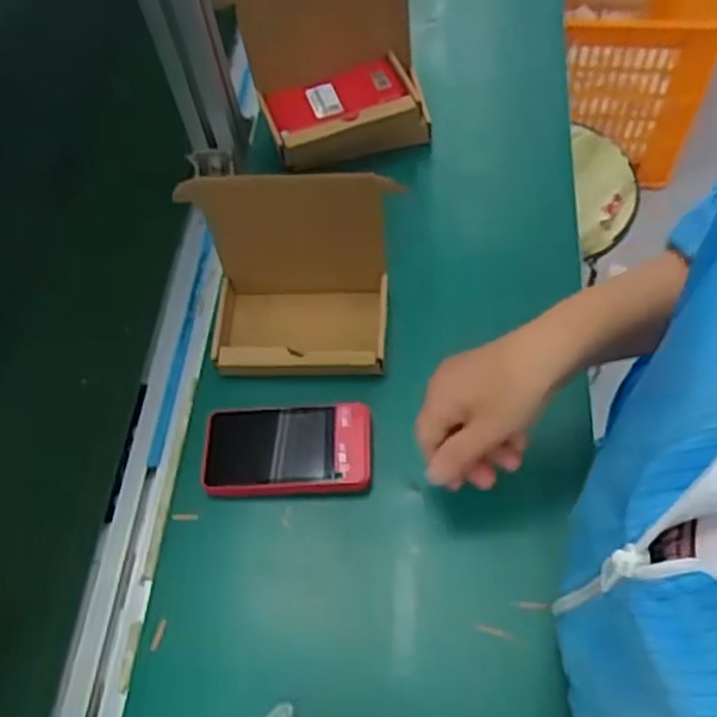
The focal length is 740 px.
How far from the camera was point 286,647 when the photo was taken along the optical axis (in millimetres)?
497

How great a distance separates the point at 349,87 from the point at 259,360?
0.950ft

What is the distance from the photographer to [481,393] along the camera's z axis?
43.5 cm

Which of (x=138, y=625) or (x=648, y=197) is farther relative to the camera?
(x=648, y=197)

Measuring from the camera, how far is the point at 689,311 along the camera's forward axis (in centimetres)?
28.1

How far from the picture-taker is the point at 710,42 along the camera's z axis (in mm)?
1549

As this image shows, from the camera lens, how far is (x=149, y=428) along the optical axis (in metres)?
0.590

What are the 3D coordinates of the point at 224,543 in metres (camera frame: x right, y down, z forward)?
(-0.095, 0.131, 0.530)

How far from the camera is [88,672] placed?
0.496 meters

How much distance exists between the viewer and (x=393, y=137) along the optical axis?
2.294 ft

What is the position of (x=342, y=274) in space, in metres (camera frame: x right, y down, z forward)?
(-0.013, -0.069, 0.610)

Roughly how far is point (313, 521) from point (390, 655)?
0.103 meters

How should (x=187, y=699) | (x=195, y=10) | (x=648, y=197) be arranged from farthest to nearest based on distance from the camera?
1. (x=648, y=197)
2. (x=195, y=10)
3. (x=187, y=699)

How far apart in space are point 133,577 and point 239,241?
259mm

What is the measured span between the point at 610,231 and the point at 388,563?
2.408 feet

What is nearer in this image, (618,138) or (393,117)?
(393,117)

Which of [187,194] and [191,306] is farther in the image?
[191,306]

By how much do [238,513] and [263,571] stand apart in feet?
0.145

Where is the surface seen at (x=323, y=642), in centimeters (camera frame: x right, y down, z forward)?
(-2.3, 18.8, 49.8)

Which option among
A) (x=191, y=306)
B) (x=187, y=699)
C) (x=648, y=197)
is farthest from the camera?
(x=648, y=197)

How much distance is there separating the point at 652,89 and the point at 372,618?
149.1cm

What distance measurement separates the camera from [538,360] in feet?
1.390

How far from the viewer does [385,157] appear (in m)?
0.714
